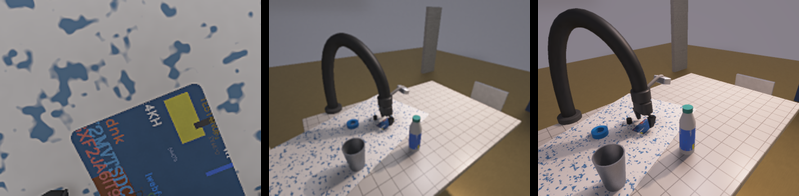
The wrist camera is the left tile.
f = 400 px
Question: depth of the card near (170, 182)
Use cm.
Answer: ~16.5 centimeters

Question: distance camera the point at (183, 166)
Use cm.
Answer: ~16.2 centimeters

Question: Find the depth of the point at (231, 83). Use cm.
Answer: ~15.0 centimeters

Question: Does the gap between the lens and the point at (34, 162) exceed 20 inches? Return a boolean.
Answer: False

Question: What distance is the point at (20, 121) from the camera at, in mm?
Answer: ~159 millimeters

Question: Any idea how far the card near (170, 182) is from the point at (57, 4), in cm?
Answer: ~8.2 centimeters

